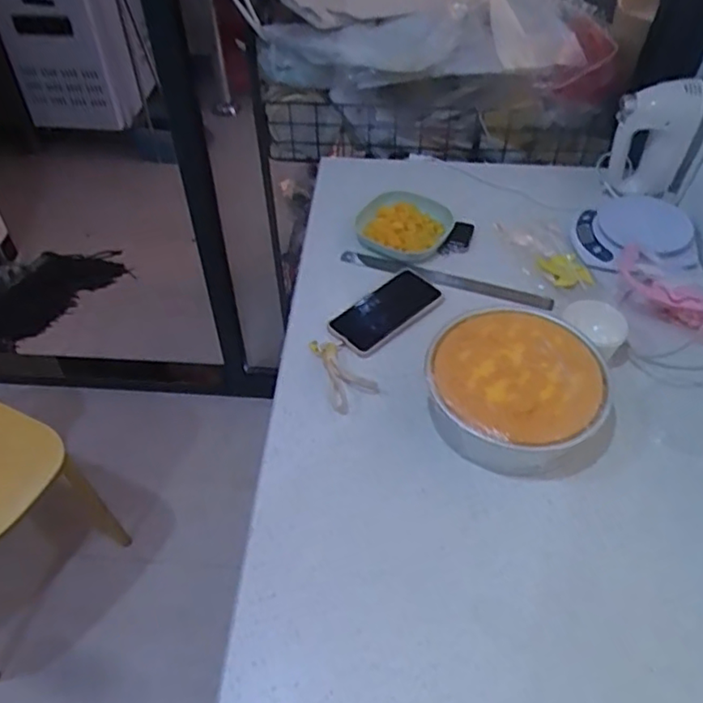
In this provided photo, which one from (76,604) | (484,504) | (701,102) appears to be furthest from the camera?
(76,604)

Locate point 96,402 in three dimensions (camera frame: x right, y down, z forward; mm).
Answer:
(-763, 152, 1890)

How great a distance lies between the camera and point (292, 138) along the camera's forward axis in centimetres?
127.1

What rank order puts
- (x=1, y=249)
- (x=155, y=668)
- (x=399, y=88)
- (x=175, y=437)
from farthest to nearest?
(x=1, y=249)
(x=175, y=437)
(x=155, y=668)
(x=399, y=88)

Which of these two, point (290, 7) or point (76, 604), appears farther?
point (76, 604)

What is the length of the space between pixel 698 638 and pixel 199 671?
3.358ft

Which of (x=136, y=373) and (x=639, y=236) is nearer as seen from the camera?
(x=639, y=236)

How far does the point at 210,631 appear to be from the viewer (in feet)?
4.506

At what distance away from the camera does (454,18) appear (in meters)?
0.964

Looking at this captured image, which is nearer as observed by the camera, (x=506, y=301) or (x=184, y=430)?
(x=506, y=301)

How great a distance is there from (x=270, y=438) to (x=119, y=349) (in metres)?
1.420

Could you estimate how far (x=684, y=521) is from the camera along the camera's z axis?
0.713m

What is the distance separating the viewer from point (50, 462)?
1.145 metres

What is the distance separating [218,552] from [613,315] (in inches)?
43.95

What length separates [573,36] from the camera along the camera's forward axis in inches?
41.41

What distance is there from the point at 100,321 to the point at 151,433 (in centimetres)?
52.3

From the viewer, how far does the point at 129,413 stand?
72.52 inches

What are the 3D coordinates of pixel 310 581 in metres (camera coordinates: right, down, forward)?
(-0.043, 0.242, 0.663)

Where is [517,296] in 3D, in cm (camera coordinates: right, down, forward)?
(23.8, -7.9, 90.1)

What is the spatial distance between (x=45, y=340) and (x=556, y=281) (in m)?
1.668

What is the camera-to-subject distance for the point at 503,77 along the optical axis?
104.5 centimetres

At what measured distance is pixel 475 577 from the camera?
661mm

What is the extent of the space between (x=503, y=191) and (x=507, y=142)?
0.635 feet
